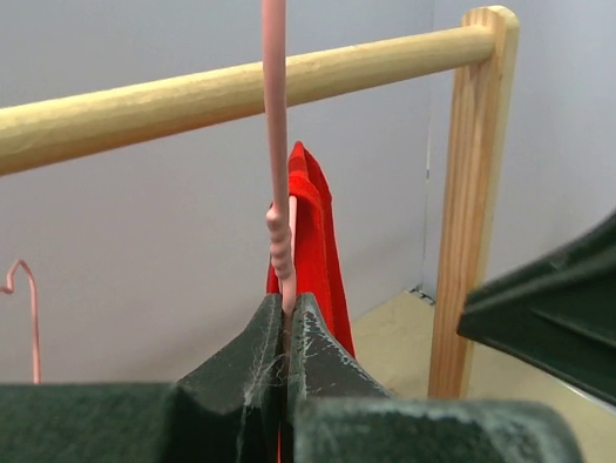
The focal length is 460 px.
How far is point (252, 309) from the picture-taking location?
762 millimetres

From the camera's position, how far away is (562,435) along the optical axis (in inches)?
1.26

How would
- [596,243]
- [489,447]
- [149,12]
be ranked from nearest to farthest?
[489,447] < [596,243] < [149,12]

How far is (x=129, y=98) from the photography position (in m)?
0.215

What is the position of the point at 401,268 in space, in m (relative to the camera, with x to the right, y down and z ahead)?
(0.199, 0.078, 0.964)

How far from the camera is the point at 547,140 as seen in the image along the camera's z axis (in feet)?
2.228

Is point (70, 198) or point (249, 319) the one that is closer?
point (70, 198)

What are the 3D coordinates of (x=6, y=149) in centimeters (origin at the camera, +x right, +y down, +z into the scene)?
(-12.7, -3.4, 19.2)

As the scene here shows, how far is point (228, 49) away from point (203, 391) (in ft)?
1.893

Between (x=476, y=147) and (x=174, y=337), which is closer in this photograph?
(x=476, y=147)

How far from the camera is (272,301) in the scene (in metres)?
0.135

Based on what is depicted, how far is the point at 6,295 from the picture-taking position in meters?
0.535

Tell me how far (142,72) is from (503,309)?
481 millimetres

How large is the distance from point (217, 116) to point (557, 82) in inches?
23.14

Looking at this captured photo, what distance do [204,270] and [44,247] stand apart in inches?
8.51

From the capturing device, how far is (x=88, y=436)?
0.032 m

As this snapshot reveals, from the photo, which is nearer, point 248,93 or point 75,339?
point 248,93

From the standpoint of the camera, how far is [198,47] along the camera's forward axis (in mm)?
559

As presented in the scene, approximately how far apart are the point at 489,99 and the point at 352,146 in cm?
41.4

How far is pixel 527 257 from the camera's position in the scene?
77.7 centimetres

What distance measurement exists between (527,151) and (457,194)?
1.222ft

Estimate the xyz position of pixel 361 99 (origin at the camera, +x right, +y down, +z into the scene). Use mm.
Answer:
(88, -215, 741)

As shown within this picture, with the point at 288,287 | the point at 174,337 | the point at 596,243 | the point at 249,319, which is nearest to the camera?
the point at 288,287
